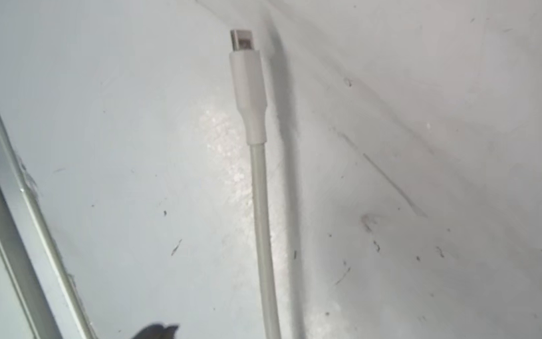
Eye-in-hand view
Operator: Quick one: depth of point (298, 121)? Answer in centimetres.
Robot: approx. 15.8cm
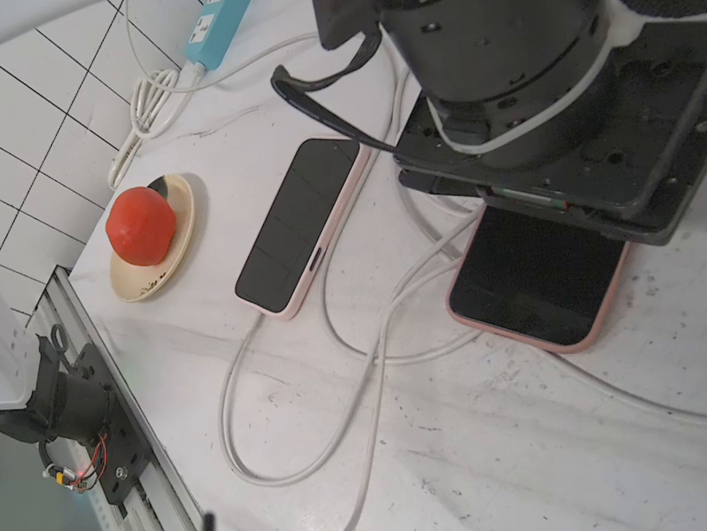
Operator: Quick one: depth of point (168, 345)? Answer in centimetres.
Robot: approx. 47.5cm
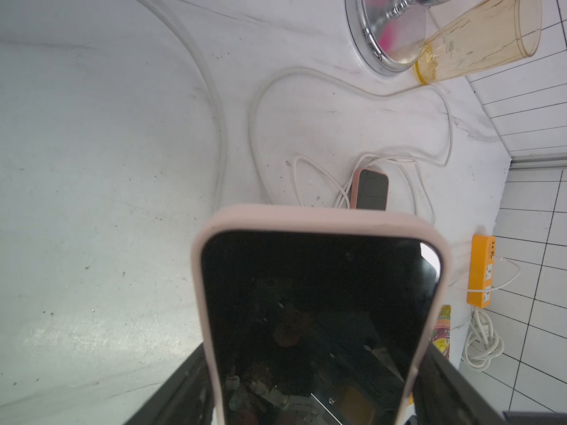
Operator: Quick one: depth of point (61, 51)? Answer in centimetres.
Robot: approx. 18.1cm
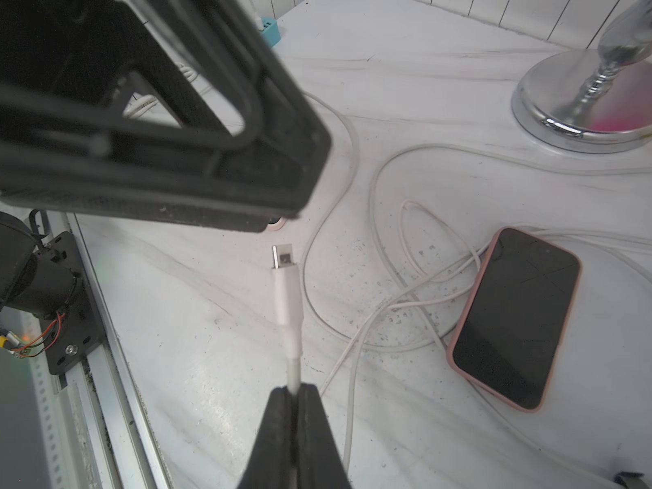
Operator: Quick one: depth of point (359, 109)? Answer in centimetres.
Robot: approx. 43.5cm
